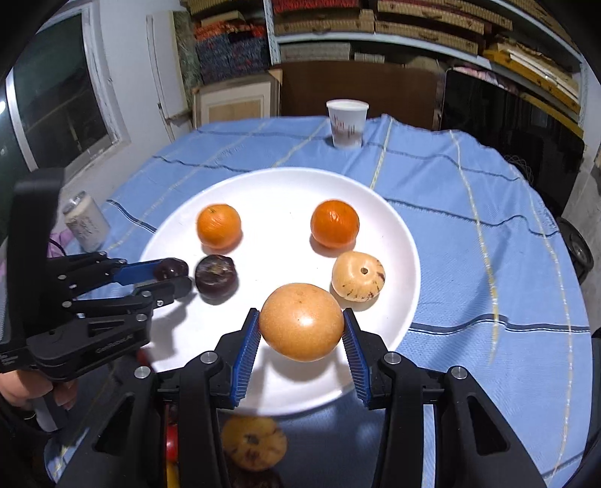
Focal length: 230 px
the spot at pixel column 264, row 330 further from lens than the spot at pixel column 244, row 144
No.

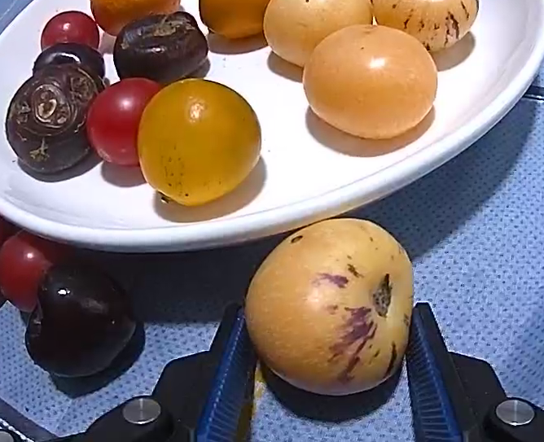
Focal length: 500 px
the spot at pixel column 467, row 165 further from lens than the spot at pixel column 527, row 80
Yes.

